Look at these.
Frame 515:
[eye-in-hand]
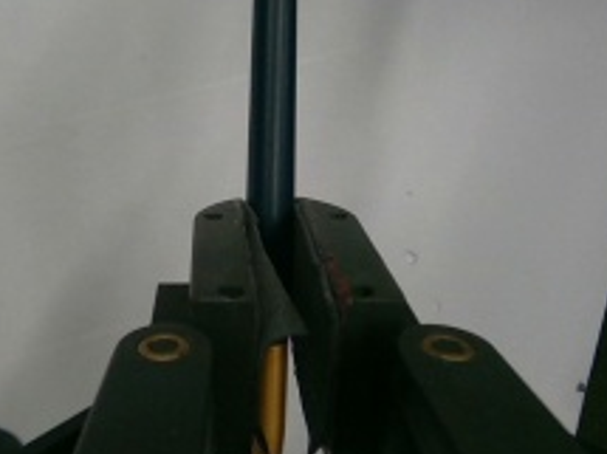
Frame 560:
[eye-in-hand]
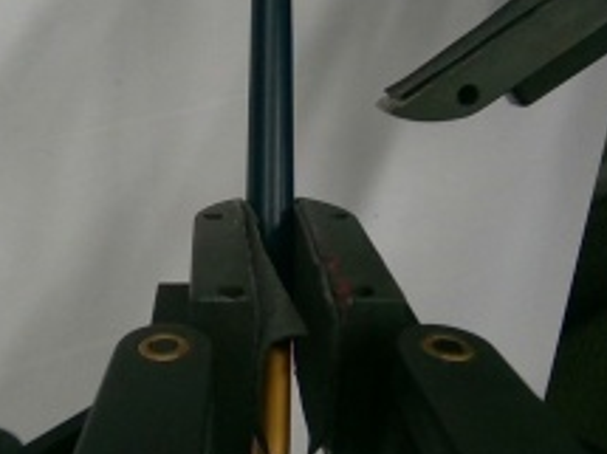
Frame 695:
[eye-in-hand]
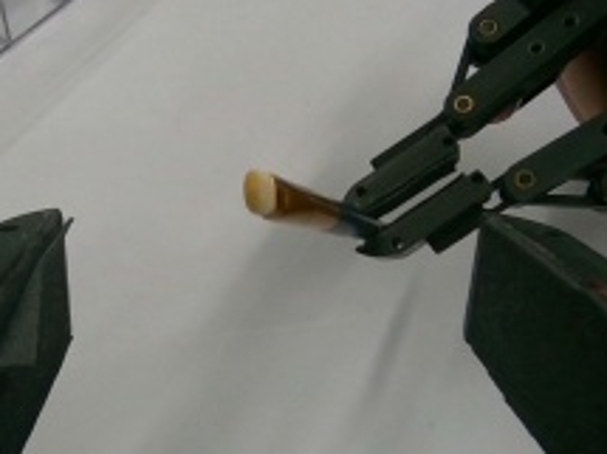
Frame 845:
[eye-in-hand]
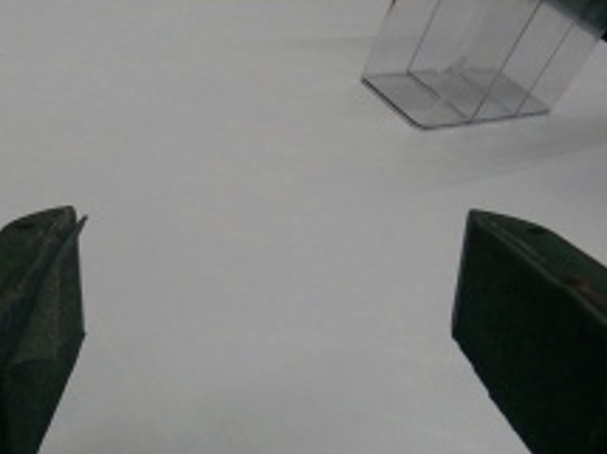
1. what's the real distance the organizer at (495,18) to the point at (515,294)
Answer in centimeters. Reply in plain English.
~26.9 cm
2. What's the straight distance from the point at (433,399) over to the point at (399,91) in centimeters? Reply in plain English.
Around 20.9 cm, point to point.
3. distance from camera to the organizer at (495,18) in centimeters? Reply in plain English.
Depth: 32.5 cm.
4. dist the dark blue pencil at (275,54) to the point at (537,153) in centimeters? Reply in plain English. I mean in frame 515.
Roughly 12.5 cm.
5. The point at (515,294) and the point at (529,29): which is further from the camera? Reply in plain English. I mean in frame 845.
That's the point at (529,29).
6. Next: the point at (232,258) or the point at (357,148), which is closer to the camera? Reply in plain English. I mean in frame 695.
The nearer one is the point at (232,258).
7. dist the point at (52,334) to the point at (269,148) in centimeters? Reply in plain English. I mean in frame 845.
About 22.9 cm.
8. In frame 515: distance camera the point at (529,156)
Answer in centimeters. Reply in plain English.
About 19.2 cm.
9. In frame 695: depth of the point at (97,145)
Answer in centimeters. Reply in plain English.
Estimated at 26.8 cm.
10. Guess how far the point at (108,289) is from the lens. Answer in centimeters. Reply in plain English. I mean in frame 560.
It's 15.6 cm away.
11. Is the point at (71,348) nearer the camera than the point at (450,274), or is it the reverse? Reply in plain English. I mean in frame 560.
The point at (71,348) is nearer.
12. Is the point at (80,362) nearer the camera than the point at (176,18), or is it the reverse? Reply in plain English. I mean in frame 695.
The point at (80,362) is nearer.
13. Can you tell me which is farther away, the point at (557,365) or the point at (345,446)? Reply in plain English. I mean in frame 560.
The point at (557,365), it's more distant.
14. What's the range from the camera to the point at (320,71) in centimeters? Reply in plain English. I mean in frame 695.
It's about 32.7 cm away.
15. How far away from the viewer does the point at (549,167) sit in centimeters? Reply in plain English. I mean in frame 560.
Its depth is about 20.7 cm.
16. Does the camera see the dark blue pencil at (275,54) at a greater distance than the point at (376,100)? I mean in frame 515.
no
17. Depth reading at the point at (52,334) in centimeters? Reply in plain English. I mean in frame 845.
Maybe 7.8 cm.
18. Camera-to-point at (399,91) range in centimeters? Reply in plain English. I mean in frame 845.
Maybe 37.2 cm.
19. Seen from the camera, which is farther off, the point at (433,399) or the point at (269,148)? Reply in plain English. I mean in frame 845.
The point at (269,148), I'd say.
